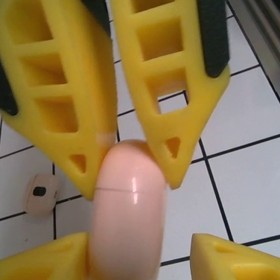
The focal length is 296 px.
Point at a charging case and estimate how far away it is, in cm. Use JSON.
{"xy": [127, 236], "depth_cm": 7.6}
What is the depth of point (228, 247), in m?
0.080
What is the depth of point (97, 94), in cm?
8.5
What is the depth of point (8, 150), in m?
0.454
